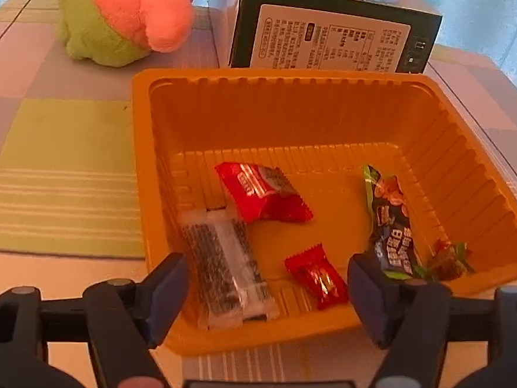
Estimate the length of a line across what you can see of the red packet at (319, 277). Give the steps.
True span ≈ 2.4 cm
Endpoints: (305, 287), (335, 268)
Span in the image = √((335 − 305)² + (287 − 268)²) = 36 px
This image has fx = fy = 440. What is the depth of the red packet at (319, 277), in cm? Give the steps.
Depth = focal length × true span ÷ span in the image = 440 × 2.4 ÷ 36 = 29.3 cm
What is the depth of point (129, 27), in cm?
38.8
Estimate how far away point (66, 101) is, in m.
0.380
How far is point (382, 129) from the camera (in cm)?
39.9
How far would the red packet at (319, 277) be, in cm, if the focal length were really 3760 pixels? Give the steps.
Depth = focal length × true span ÷ span in the image = 3760 × 2.4 ÷ 36 = 250.7 cm
